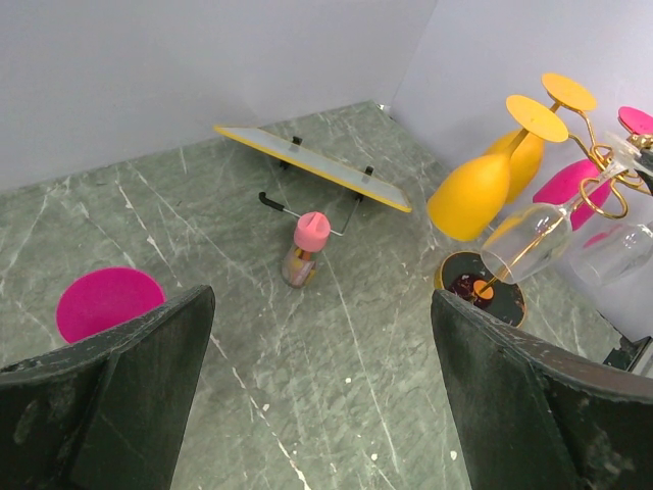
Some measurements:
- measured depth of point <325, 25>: 26.7 inches.
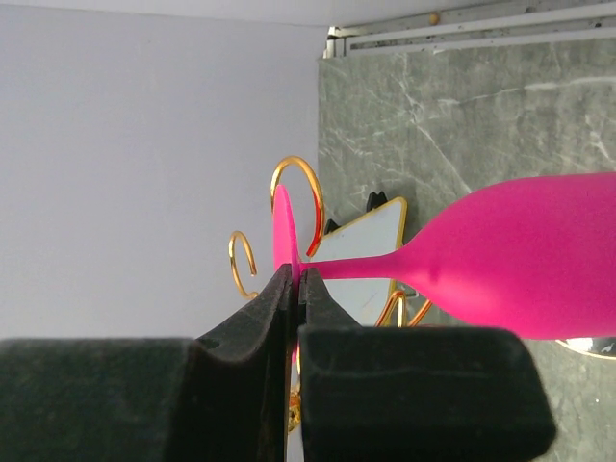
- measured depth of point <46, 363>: 1.3 inches.
